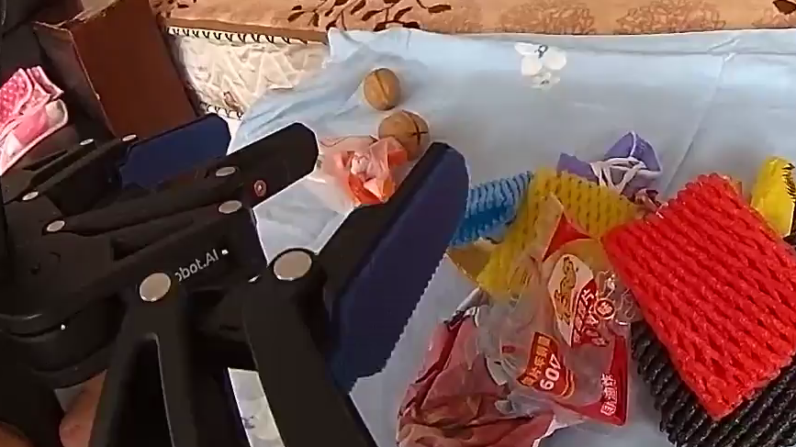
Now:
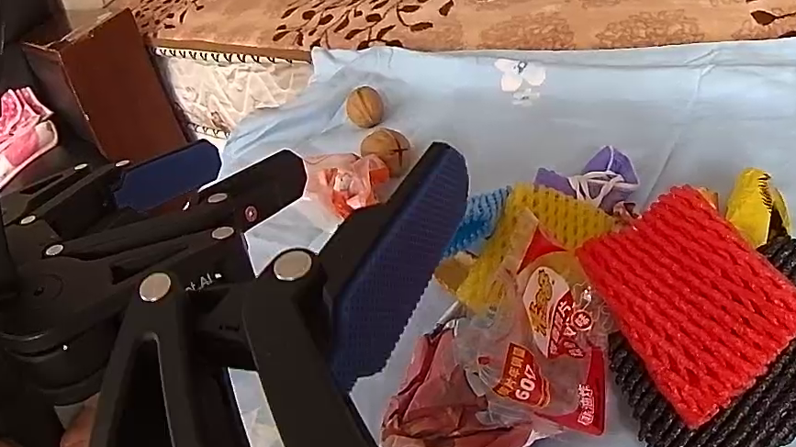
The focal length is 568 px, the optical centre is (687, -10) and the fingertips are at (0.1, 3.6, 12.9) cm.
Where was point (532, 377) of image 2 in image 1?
[557, 366]
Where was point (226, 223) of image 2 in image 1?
[234, 197]
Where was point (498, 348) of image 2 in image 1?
[522, 336]
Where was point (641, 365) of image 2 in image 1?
[664, 355]
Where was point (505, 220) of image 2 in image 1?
[527, 206]
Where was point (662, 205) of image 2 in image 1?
[689, 192]
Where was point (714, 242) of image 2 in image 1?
[741, 231]
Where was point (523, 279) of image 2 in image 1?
[548, 266]
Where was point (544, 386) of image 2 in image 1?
[568, 376]
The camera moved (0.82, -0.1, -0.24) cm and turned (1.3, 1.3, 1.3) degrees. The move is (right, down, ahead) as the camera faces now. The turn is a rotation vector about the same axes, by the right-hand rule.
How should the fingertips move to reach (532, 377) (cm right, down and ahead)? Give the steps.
Same point in image 1: (557, 366)
Lens distortion: too large to triangulate
Depth by eye ≈ 16.3 cm
Right of the camera ≈ -5.5 cm
Down from the camera ≈ 13.9 cm
From the fingertips = (right, down, depth) − fingertips = (-5.5, 13.9, 16.3) − (0.1, 3.6, 12.9) = (-5.6, 10.3, 3.4) cm
Between the fingers? no
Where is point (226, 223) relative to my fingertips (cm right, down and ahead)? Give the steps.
Same point in image 1: (234, 197)
Lens distortion: too large to triangulate
Depth by eye ≈ 11.4 cm
Right of the camera ≈ -13.5 cm
Down from the camera ≈ 6.9 cm
From the fingertips = (right, down, depth) − fingertips = (-13.5, 6.9, 11.4) − (0.1, 3.6, 12.9) = (-13.6, 3.3, -1.5) cm
Between the fingers? no
